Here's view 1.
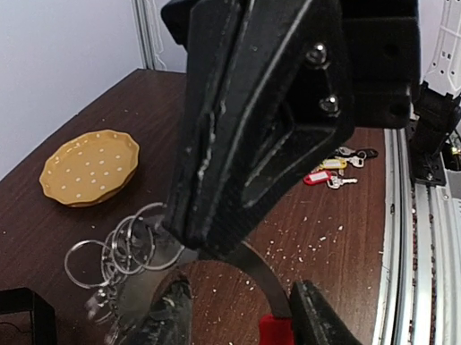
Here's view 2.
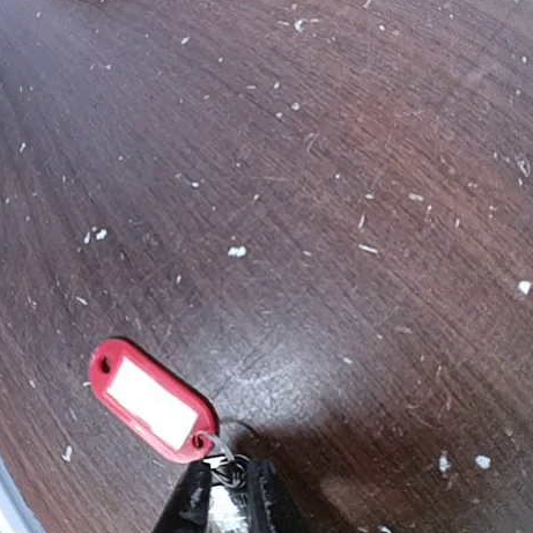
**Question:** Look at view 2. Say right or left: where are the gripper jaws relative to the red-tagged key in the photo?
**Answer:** right

